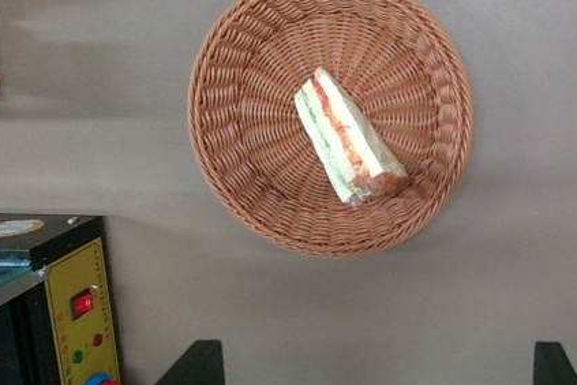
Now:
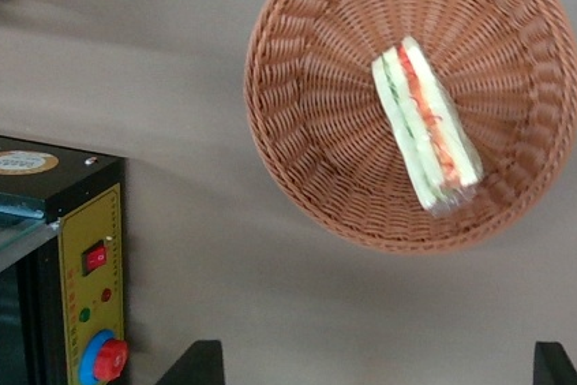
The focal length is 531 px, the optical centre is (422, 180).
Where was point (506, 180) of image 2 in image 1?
[428, 178]
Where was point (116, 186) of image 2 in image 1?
[97, 240]
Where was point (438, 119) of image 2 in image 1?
[347, 127]
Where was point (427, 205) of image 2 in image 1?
[347, 201]
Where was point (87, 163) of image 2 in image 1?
[70, 221]
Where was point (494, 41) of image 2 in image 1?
[393, 60]
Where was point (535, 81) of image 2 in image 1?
[435, 88]
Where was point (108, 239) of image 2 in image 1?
[94, 288]
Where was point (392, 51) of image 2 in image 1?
[308, 82]
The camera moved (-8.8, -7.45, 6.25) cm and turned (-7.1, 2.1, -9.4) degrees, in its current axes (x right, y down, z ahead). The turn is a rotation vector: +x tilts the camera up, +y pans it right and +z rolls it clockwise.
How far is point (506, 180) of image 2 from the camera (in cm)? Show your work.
In image 1: (428, 178)
Lens distortion: small
Corrected for the turn = (428, 178) rotated by (7.1, -2.1, 9.4) degrees = (414, 112)
Shift in x = 414 - 506 = -92 px
Pixels from centre = 414 - 422 = -8 px
Depth = (focal length · move right - pixels from centre · move ahead) / shift = (531 · (-8.8) - (-8) · 6.25) / (-92) = (-4672.8 - (-50)) / (-92) = -4622.8 / (-92) = 50.2 cm
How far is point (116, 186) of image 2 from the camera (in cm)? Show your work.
In image 1: (97, 240)
Lens distortion: small
Corrected for the turn = (97, 240) rotated by (7.1, -2.1, 9.4) degrees = (70, 118)
Shift in y = 118 - 186 = -68 px
Pixels from centre = 118 - 180 = -62 px
Depth = (focal length · move down - pixels from centre · move ahead) / shift = (531 · (-7.45) - (-62) · 6.25) / (-68) = (-3955.95 - (-387.5)) / (-68) = -3568.45 / (-68) = 52.5 cm
